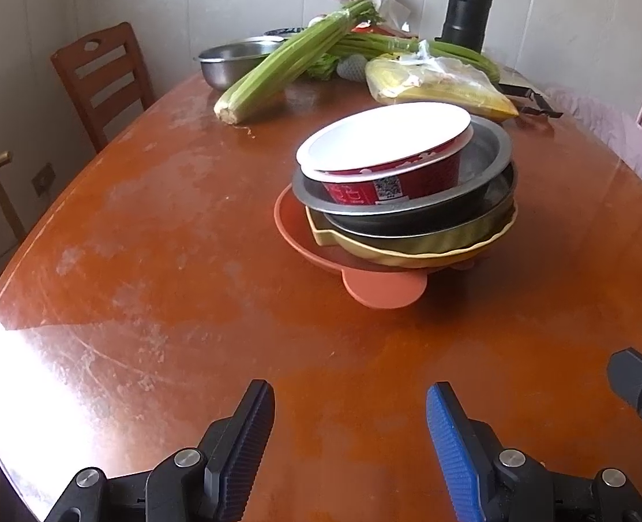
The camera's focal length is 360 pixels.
So is the orange plate near 297,237 further from the camera than 10 centimetres, would you say?
Answer:
Yes.
I need to know: is the black flask near 468,6 nearer the camera than the yellow scalloped dish near 419,248 is?
Answer:
No.
I need to know which is nearer the camera, the oval wooden counter near 142,271 or the red instant-noodle bowl near 390,147.
Answer:
The red instant-noodle bowl, it seems.
Are the camera and the dark metal pan near 419,216 separated by more than 40 centimetres?
Answer:
No.
Does the grey metal pan near 482,150 or pixel 505,437 sit farther from the camera?
Answer:
The grey metal pan near 482,150 is more distant.
Depth estimate for pixel 195,498, please. Roughly is fine.
Answer:
Roughly 6 centimetres from the viewpoint.
If you measured from the camera, would pixel 449,131 or pixel 318,116 be closer?
Answer:
Looks like pixel 449,131.
